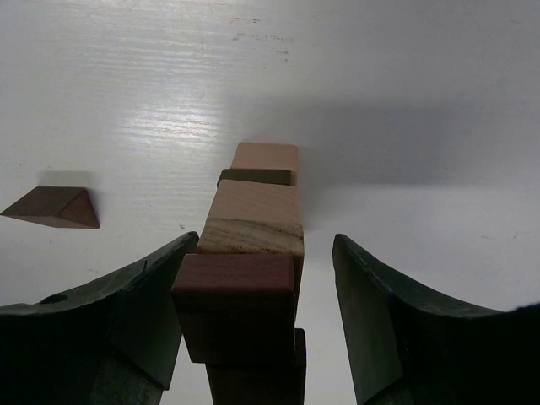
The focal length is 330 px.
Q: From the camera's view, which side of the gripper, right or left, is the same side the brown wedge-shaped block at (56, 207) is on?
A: left
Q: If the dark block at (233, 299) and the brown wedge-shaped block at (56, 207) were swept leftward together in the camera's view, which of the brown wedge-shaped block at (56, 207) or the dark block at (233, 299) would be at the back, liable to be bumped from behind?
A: the dark block
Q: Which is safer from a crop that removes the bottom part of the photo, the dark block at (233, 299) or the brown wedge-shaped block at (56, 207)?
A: the brown wedge-shaped block
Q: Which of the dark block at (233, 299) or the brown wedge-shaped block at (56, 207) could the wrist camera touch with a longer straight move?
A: the brown wedge-shaped block
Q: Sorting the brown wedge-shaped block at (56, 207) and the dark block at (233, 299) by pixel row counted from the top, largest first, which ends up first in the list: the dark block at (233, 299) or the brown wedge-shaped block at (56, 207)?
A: the dark block
